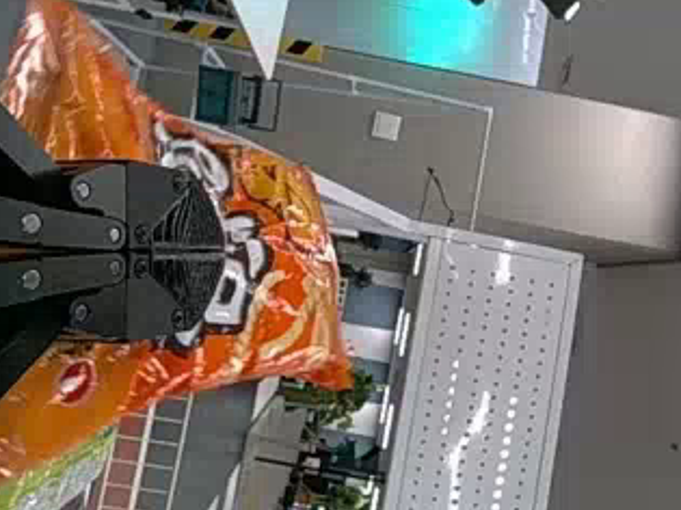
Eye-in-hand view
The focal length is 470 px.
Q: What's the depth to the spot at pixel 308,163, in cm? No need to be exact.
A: 225 cm from the camera.
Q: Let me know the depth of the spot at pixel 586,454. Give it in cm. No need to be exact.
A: Depth: 260 cm.
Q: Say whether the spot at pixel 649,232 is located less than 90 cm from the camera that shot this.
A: no
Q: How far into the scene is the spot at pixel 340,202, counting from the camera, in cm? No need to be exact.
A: Estimated at 45 cm.
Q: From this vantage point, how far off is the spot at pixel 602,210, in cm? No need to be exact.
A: 214 cm, roughly.
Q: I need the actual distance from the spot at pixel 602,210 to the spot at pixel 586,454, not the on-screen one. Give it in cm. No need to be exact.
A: Best guess: 146 cm.
